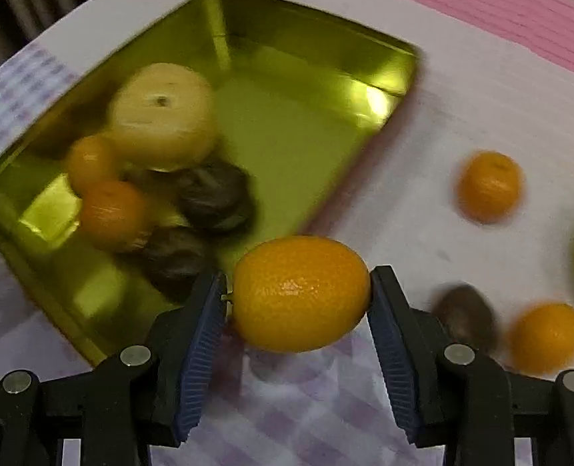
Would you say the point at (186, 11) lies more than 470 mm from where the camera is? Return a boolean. false
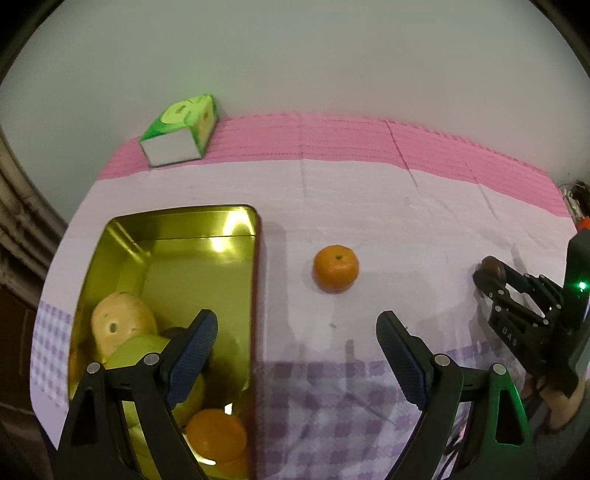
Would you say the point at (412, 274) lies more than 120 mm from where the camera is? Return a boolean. true
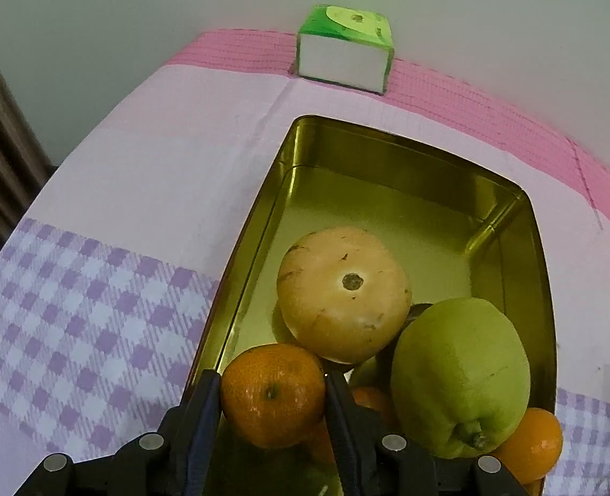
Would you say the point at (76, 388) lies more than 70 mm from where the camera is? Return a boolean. true
